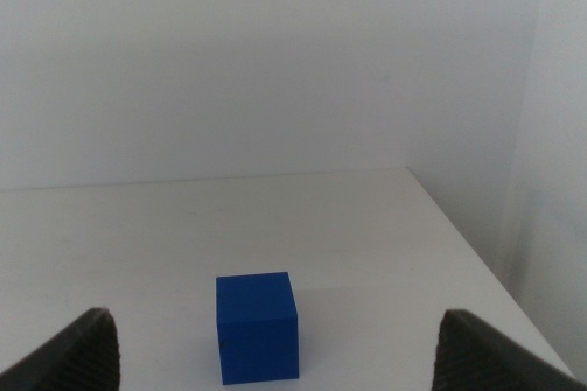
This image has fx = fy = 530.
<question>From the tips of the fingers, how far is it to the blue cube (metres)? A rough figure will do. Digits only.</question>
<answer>0.20</answer>
